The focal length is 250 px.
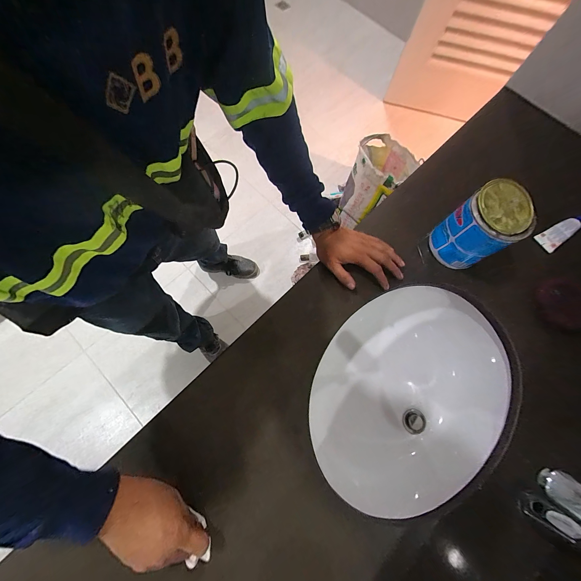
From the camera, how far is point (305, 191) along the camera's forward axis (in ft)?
1.519

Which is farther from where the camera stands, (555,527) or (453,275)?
(453,275)

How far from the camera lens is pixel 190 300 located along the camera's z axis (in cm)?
130.7

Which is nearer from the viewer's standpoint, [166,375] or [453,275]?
[453,275]

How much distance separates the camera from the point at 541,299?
1.732 feet

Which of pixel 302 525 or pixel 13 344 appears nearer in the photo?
pixel 302 525

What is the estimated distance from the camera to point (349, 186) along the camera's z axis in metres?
1.230

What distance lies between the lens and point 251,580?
36.5cm

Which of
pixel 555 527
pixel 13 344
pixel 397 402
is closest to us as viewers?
pixel 555 527

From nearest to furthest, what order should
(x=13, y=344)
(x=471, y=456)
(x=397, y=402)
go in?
(x=471, y=456)
(x=397, y=402)
(x=13, y=344)

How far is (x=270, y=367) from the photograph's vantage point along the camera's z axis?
0.458 m

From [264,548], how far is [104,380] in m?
1.154

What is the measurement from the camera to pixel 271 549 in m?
0.379

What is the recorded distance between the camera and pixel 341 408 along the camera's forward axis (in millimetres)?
600

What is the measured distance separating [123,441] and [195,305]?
25.86 inches

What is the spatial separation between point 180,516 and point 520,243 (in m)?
0.774

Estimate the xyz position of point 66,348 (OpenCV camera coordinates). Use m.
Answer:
(-1.079, 0.278, 1.213)

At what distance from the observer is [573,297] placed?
0.470m

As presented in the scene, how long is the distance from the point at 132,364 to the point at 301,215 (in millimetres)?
1202

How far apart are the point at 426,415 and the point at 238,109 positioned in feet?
2.391

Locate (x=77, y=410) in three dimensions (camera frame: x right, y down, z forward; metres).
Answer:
(-0.943, 0.532, 1.113)

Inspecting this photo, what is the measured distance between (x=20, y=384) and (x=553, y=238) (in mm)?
1903

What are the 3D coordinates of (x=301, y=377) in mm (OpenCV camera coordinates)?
(20, 157, 452)
